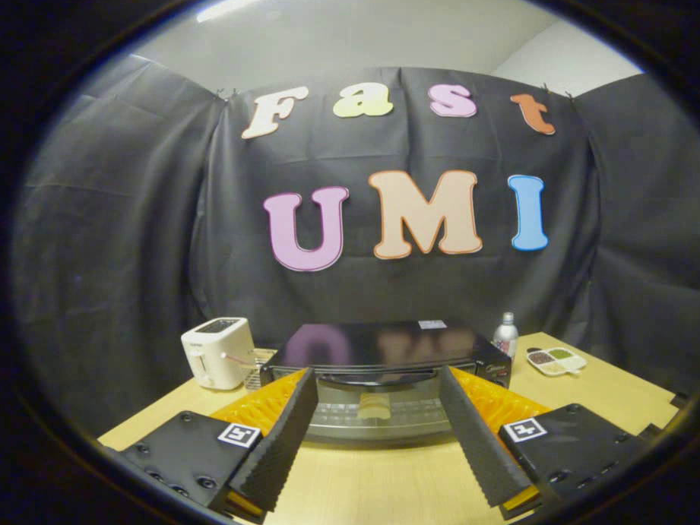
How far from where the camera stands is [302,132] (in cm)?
82.7

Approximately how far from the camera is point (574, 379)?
13.40 inches

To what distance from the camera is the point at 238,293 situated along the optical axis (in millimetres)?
887

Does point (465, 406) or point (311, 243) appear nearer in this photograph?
point (465, 406)

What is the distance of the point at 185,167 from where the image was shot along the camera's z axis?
799 mm

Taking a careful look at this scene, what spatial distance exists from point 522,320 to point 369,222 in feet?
2.200

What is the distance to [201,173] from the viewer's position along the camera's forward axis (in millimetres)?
882

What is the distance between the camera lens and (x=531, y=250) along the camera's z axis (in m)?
0.690

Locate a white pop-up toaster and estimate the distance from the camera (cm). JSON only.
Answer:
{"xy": [217, 352], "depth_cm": 47.8}

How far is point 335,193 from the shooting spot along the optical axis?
0.792m

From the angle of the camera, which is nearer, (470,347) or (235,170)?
(470,347)

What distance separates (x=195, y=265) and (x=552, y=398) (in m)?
1.255

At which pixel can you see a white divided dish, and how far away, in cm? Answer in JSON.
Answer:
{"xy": [555, 361], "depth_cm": 44.1}

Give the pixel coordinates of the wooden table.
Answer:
(383, 485)

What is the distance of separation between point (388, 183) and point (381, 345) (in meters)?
0.594

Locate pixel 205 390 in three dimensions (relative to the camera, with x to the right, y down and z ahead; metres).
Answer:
(-0.382, 0.358, 0.467)

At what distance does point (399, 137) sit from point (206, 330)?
897 millimetres

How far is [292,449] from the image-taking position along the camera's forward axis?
0.256 feet

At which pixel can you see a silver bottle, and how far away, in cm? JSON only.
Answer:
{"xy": [507, 334], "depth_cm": 47.0}

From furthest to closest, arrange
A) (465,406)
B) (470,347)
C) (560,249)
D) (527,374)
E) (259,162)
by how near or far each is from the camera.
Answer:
1. (259,162)
2. (560,249)
3. (527,374)
4. (470,347)
5. (465,406)

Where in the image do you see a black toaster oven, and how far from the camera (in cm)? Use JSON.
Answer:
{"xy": [375, 344], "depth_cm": 35.8}

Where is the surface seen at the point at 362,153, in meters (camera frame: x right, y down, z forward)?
(0.033, -0.430, 0.775)
